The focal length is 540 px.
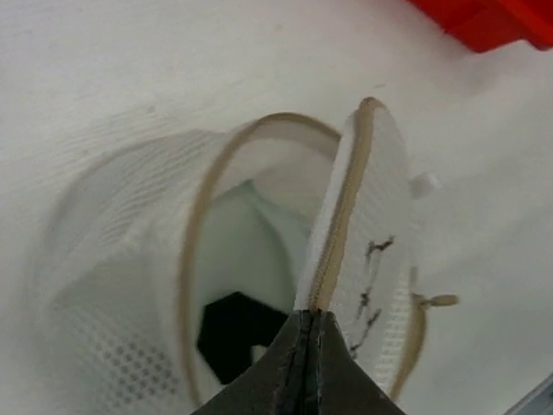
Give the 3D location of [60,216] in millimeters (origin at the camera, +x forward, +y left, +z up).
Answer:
(308, 116, -5)

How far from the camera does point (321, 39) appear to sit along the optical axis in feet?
1.220

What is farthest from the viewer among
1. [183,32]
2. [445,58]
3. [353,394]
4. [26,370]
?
[445,58]

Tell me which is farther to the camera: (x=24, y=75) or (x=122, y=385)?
(x=24, y=75)

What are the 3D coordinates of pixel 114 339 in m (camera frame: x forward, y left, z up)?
(0.241, 0.069, -0.057)

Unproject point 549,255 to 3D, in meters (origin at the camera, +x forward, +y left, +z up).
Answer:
(0.431, -0.232, -0.040)

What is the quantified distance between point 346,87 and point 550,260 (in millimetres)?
232

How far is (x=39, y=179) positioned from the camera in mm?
307

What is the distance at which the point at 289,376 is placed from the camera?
95 mm

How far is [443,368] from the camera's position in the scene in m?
0.385

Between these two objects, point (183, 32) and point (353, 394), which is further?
point (183, 32)

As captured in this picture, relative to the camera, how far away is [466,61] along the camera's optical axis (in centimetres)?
41.5

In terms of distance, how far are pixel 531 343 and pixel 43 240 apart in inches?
14.33

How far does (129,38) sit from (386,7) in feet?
0.602

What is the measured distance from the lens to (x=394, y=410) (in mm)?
77

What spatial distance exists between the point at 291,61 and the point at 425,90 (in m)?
0.108

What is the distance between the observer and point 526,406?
40.8cm

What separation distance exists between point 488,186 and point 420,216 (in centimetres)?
7.1

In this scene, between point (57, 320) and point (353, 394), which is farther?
point (57, 320)

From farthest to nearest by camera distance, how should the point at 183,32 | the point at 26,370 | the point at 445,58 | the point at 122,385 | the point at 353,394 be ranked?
the point at 445,58 → the point at 183,32 → the point at 26,370 → the point at 122,385 → the point at 353,394

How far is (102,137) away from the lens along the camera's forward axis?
0.319 metres

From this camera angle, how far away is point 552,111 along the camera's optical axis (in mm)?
445
